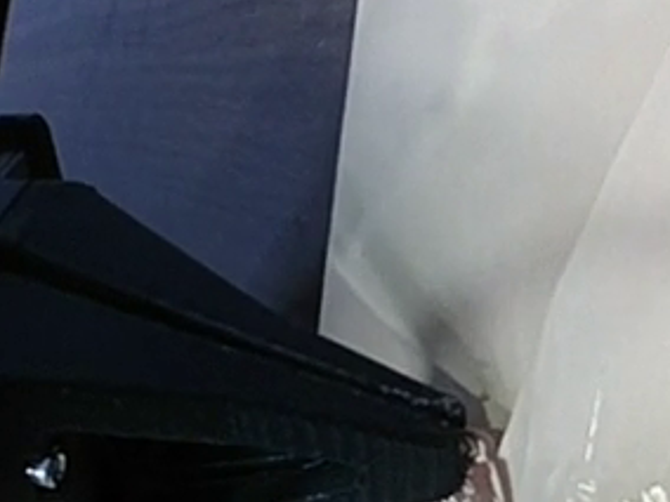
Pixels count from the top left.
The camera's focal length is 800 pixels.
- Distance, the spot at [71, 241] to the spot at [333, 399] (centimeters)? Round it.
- 5 cm
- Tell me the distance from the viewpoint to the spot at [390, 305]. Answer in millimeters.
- 145 mm
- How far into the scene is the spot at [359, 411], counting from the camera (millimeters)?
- 115 mm
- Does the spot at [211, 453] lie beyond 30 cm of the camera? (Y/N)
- N
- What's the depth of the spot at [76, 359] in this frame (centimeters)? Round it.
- 10 cm
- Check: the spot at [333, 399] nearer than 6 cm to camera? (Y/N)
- N
